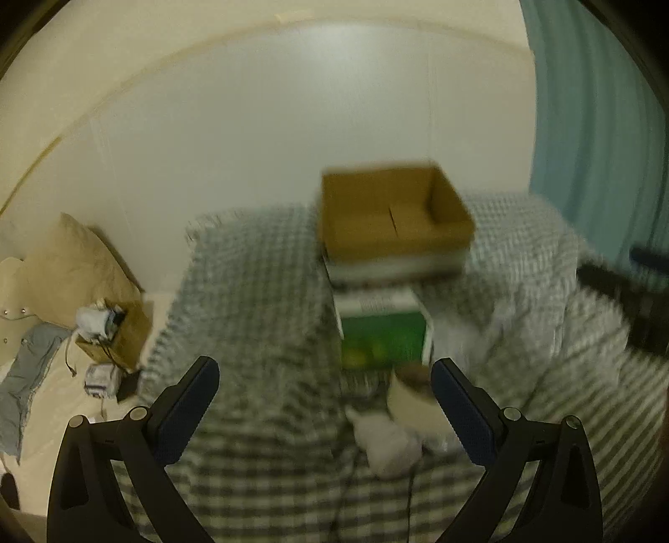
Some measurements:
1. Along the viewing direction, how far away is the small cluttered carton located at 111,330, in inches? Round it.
18 inches.
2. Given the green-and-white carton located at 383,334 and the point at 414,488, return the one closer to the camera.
The point at 414,488.
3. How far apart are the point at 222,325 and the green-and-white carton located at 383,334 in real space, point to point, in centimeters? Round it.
25 centimeters.
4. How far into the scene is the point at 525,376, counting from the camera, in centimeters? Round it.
20 centimeters.
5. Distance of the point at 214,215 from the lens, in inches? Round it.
22 inches.
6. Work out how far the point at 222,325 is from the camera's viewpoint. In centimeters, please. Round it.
36 centimeters.
